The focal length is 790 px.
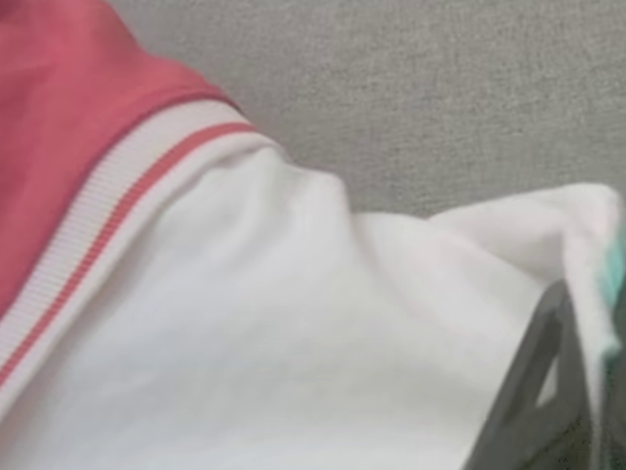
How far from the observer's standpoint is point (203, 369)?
0.421ft

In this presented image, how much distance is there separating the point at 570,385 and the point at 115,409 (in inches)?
3.04

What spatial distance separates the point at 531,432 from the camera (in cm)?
7.3

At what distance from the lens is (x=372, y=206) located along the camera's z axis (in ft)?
0.563

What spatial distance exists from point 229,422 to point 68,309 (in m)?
0.033

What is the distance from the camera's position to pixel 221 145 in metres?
0.148

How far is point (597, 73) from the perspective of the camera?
174 millimetres

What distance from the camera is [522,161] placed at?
164mm

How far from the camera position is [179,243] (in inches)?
5.56

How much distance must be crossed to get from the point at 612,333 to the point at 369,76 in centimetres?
13.3

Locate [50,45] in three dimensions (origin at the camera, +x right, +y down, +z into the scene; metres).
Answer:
(-0.050, -0.038, 0.183)

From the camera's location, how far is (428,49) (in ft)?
0.671

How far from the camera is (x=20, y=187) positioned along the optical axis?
160mm

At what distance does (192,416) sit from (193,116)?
0.055 m

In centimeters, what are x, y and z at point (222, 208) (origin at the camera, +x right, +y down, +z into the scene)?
(-1.4, -0.4, 14.1)

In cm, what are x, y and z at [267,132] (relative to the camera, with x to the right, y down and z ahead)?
(-1.0, -2.4, 20.2)
